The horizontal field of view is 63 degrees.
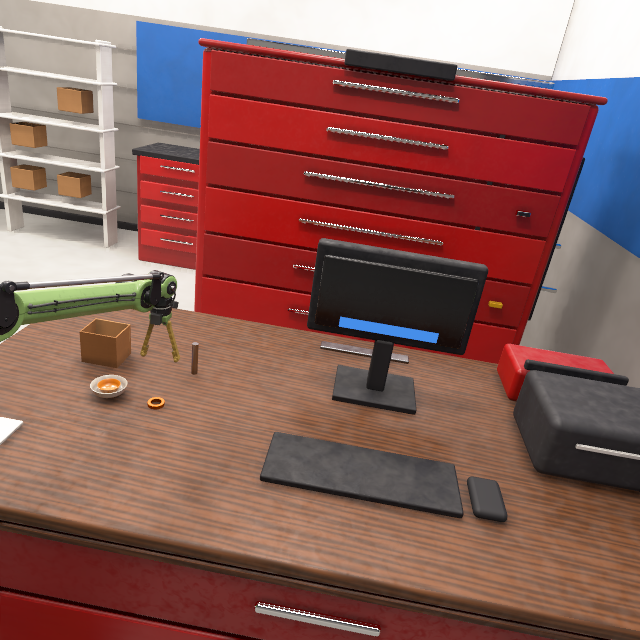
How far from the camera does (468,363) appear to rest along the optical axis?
238.0cm

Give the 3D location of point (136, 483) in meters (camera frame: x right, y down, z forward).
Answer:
(-0.515, 0.459, 1.449)

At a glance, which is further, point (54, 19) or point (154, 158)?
point (54, 19)

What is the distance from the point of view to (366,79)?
285.0 cm

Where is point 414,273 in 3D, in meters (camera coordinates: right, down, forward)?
(0.326, -0.160, 1.781)

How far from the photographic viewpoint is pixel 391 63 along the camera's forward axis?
9.075ft

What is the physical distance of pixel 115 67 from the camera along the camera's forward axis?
19.342 ft

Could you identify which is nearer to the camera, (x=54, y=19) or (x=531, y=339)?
(x=531, y=339)

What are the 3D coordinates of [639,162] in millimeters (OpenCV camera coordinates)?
(2016, -994, 3259)

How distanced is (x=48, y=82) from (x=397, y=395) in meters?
6.157

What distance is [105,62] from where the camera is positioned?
5158 millimetres

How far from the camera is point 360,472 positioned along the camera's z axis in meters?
1.577

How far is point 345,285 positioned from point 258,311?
1754mm

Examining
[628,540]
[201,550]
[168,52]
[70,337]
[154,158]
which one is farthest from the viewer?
[168,52]

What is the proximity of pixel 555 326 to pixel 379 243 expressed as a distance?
6.088 feet

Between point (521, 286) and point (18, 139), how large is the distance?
5.276 meters

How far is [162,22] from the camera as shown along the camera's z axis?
5651 mm

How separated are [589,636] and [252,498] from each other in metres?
0.935

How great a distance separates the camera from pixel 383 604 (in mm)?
1288

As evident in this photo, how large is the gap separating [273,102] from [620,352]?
8.333 feet

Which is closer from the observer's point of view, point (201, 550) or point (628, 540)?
point (201, 550)

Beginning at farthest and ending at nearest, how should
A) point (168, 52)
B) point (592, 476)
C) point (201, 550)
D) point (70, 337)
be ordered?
point (168, 52)
point (70, 337)
point (592, 476)
point (201, 550)

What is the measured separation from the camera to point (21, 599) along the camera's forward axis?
4.920 feet
